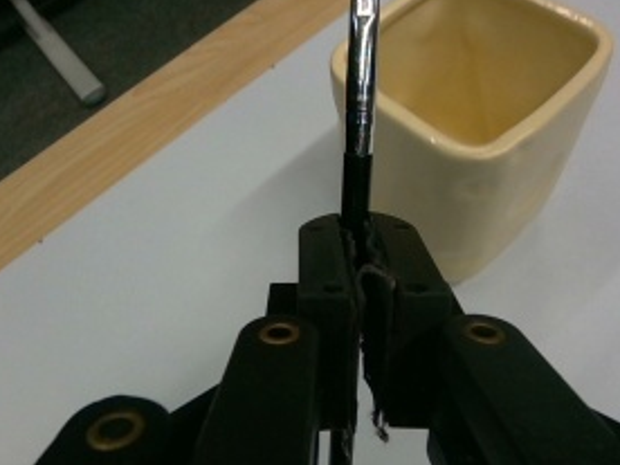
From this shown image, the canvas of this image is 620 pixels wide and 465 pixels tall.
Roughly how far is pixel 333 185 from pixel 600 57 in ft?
0.519

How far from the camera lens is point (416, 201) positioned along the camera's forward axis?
0.649ft

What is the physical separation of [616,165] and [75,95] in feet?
4.663

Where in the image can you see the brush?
[360,106]

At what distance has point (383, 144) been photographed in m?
0.190

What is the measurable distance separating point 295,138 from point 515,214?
15.6 centimetres

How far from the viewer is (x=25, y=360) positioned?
27.4cm

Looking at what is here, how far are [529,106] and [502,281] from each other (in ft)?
0.286

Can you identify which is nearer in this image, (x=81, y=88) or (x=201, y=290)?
(x=201, y=290)

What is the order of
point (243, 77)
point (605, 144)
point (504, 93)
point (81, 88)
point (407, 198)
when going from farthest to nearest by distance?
1. point (81, 88)
2. point (243, 77)
3. point (605, 144)
4. point (504, 93)
5. point (407, 198)

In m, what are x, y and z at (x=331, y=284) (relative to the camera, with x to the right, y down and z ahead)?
(0.004, 0.009, 0.081)

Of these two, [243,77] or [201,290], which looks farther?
[243,77]

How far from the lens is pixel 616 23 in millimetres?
322

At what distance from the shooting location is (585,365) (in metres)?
0.224

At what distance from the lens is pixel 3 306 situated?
0.968 ft

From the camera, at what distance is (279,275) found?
274mm

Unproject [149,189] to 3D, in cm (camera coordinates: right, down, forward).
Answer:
(-10.5, -2.8, 32.0)

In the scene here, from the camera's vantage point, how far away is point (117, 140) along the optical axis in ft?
1.236
